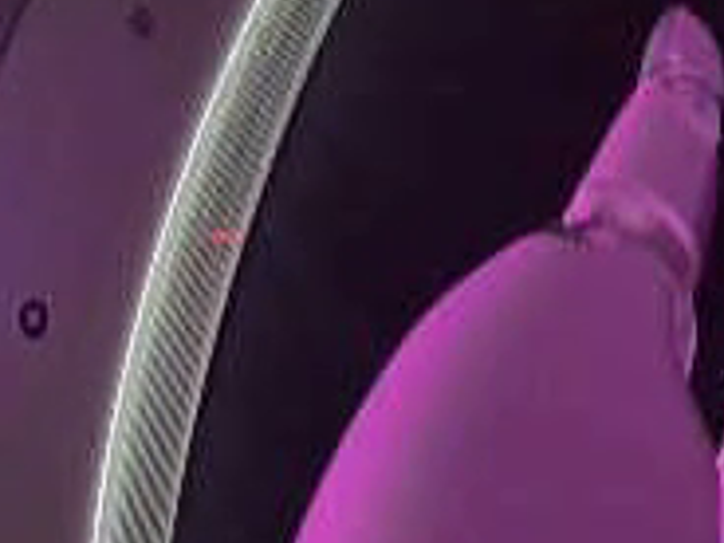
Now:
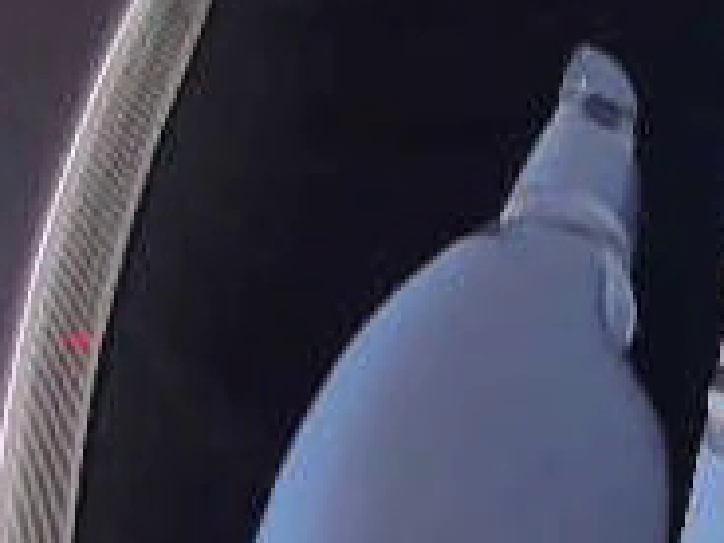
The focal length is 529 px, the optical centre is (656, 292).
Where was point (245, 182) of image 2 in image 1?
[398, 109]
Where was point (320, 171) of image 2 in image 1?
[474, 104]
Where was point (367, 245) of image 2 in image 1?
[517, 181]
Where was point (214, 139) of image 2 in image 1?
[369, 66]
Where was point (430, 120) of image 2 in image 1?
[587, 65]
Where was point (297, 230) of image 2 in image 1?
[447, 158]
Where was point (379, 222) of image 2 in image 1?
[530, 159]
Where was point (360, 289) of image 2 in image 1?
[506, 221]
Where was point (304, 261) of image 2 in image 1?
[453, 189]
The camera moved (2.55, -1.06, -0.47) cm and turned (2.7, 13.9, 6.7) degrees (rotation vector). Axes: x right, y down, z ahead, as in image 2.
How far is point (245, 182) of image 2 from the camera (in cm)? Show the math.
Same point in image 1: (398, 109)
Lens distortion: too large to triangulate
Estimated depth ~ 96.0 cm
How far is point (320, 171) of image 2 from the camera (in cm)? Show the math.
Same point in image 1: (474, 104)
Lens distortion: too large to triangulate
Estimated depth ~ 91.4 cm
